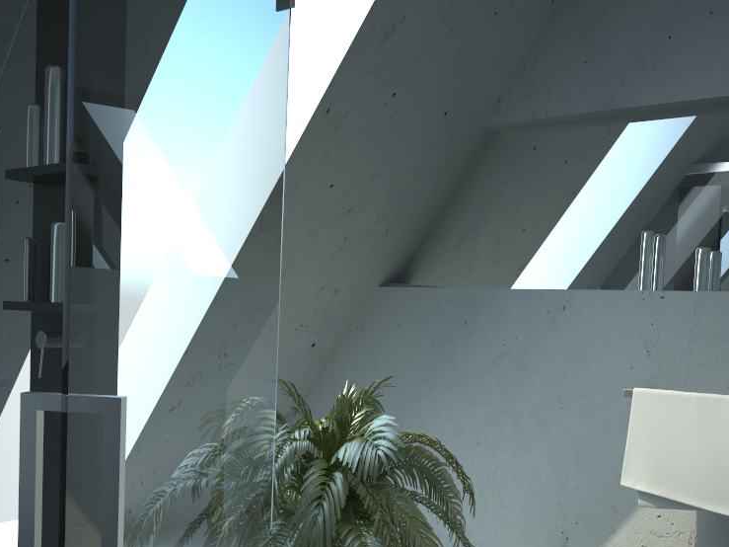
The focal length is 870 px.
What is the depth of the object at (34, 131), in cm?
195.8
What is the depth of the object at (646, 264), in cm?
332.7
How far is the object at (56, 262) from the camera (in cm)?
191.5
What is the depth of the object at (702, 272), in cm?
320.0
